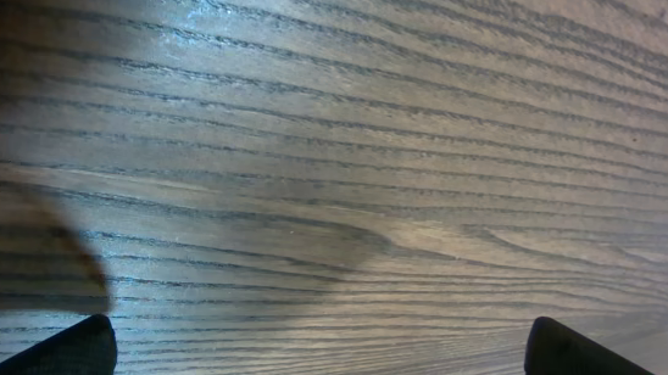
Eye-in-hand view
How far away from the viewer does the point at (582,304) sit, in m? roughly 0.251 m
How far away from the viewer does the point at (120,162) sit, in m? roughly 0.084 m
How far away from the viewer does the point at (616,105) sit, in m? roughly 0.172 m
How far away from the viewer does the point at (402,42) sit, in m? roughly 0.107 m
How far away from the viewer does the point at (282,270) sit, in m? roughly 0.119 m
